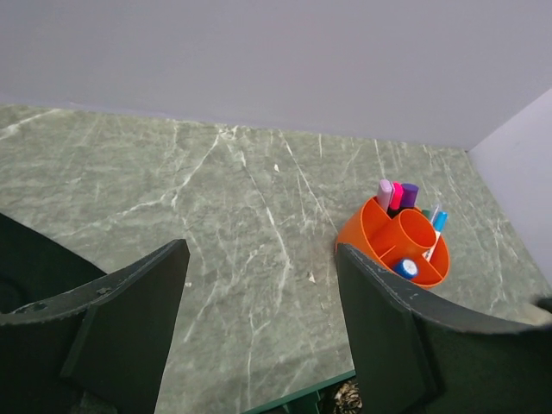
Query: The spot at 293,91 further away than the spot at 241,319?
[A] No
[B] Yes
Result: [B]
Query: The spot at 312,309 further away than the spot at 203,375?
[A] No
[B] Yes
Result: [B]
Query: The spot at 493,56 further away than the spot at 128,342?
[A] Yes
[B] No
Result: [A]
